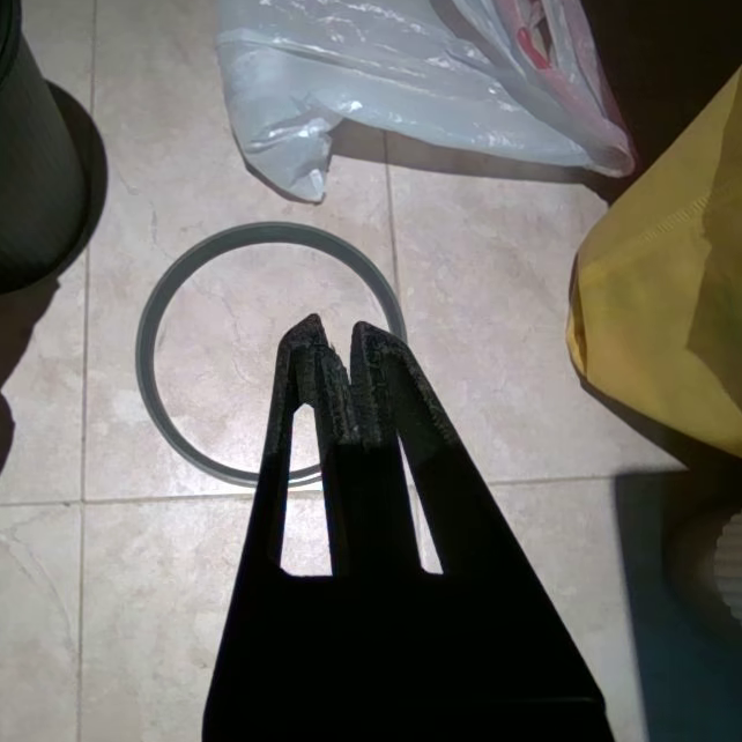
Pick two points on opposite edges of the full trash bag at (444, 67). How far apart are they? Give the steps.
True size ≈ 35.2 cm
Opposite edges: (222, 81), (599, 58)
Size in pixels = √((599 - 222)² + (81 - 58)²) = 378 px
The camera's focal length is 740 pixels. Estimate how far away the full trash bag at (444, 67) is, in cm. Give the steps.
Depth = focal length × true size / size in pixels = 740 × 35.2 / 378 = 68.9 cm
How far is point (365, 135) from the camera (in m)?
0.74
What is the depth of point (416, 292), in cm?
69.8
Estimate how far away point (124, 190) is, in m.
0.73
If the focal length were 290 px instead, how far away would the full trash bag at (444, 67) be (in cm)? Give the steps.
Depth = focal length × true size / size in pixels = 290 × 35.2 / 378 = 27.0 cm
